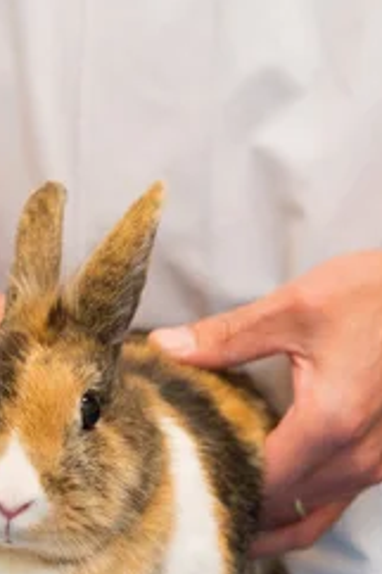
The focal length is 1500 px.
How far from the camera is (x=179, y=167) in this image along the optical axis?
1220mm

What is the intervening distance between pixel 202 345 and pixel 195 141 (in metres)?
0.18

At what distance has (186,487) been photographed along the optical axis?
39.4 inches

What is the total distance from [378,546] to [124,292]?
420 mm

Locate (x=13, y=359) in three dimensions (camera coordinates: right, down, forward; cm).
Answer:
(-11, 4, 92)

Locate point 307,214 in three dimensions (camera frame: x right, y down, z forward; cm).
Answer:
(9, -6, 120)

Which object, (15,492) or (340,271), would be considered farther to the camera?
(340,271)

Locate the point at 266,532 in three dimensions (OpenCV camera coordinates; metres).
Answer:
(0.06, 0.19, 1.18)

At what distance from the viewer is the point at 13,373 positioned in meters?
0.91

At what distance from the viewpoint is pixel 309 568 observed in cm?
128

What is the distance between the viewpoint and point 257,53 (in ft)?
3.85

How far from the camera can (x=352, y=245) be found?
123 cm

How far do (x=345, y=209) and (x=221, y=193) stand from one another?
100 millimetres

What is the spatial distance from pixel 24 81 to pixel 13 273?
313 mm

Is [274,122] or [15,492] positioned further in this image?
[274,122]

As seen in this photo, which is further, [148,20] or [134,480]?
[148,20]

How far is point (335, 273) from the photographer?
1106 mm

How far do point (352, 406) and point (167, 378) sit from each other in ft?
0.45

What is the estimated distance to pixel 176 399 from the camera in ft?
3.57

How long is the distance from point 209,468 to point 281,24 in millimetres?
358

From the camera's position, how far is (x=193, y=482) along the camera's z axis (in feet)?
3.32
